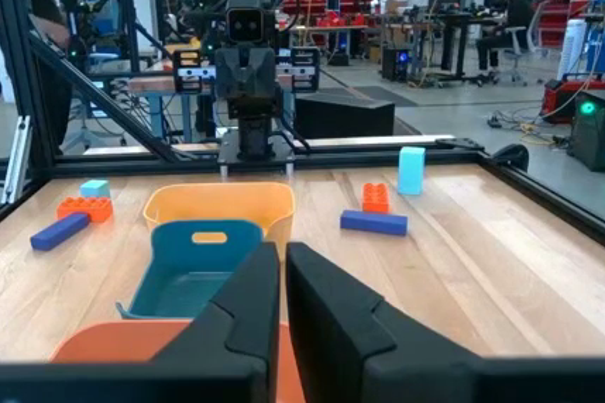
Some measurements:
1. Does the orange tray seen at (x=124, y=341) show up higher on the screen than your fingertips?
no
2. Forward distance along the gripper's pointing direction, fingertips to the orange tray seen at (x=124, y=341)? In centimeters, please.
approximately 13.8 centimetres
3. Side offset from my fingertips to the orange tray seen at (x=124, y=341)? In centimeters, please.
8.6 centimetres to the left
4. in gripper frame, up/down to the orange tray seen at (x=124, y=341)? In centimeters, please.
13.8 centimetres down
